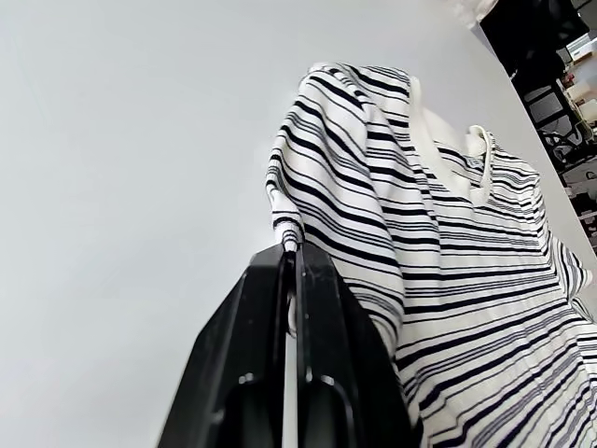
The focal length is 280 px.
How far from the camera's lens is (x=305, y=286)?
7.1 cm

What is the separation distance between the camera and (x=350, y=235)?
12.4 cm

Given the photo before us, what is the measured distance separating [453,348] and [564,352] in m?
0.144

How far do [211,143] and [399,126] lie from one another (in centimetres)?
12.9

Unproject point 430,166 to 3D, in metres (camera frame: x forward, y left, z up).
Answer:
(0.191, -0.088, 0.050)

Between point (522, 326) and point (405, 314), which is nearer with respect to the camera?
point (405, 314)

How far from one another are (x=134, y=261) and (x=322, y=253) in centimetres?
5.6

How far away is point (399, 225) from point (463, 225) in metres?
0.072

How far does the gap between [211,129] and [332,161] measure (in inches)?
2.24

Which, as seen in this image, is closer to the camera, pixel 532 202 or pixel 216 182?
pixel 216 182

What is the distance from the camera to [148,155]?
97 millimetres

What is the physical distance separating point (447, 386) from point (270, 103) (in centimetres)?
15.7

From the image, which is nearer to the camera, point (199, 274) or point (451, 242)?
point (199, 274)

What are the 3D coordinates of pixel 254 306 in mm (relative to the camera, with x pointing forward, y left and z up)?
(65, 11, -15)

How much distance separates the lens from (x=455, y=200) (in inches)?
7.75

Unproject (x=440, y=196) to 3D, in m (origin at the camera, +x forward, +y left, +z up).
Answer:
(0.186, -0.093, 0.029)

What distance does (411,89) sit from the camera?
195mm

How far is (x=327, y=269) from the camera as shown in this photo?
0.077m

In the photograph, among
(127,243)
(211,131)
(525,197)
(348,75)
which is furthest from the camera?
(525,197)

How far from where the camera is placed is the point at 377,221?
0.441 feet

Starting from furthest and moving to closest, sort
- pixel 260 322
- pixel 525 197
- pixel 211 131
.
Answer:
pixel 525 197 > pixel 211 131 > pixel 260 322

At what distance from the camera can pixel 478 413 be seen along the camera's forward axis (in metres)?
0.135

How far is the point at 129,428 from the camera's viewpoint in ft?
0.236
